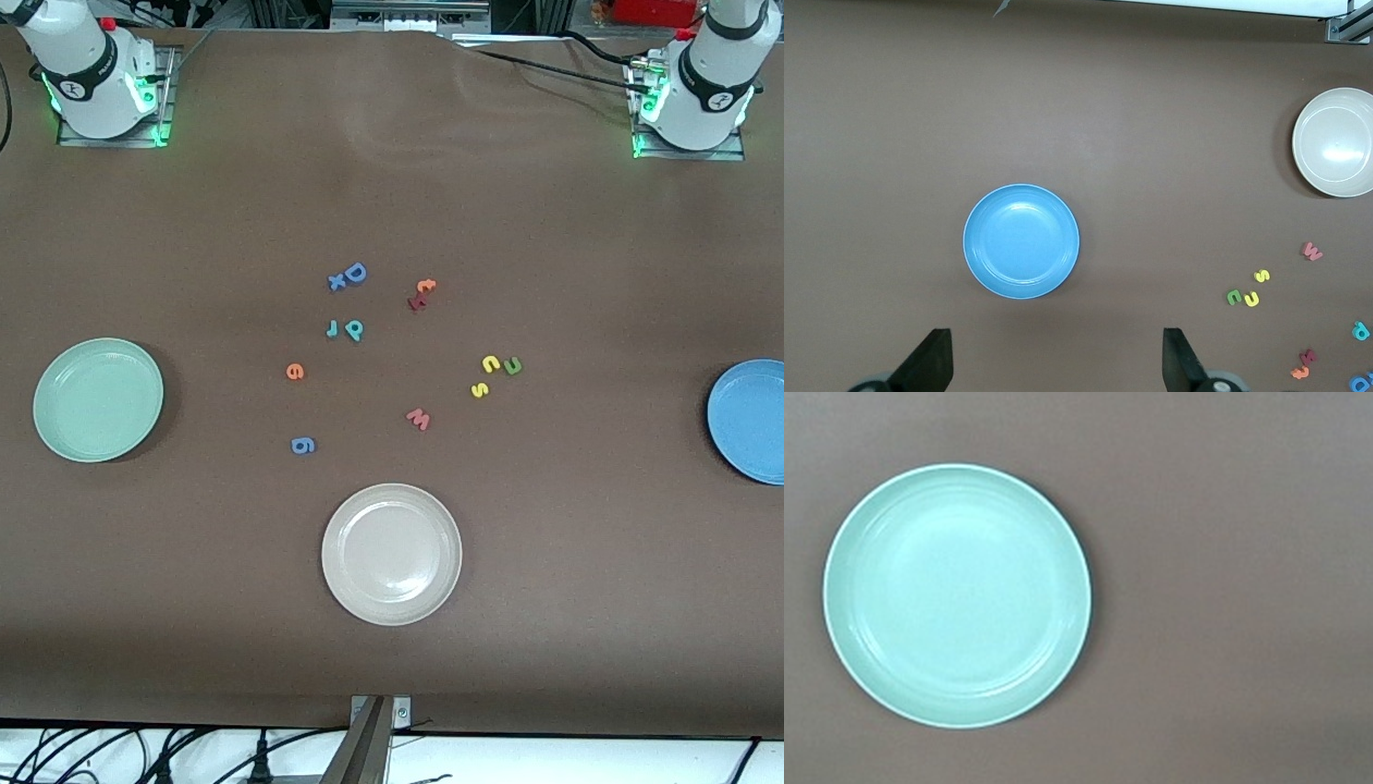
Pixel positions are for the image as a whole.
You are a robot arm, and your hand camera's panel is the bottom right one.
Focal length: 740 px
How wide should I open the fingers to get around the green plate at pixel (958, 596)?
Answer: 20.1 centimetres
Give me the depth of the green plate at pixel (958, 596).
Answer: 56.7 centimetres
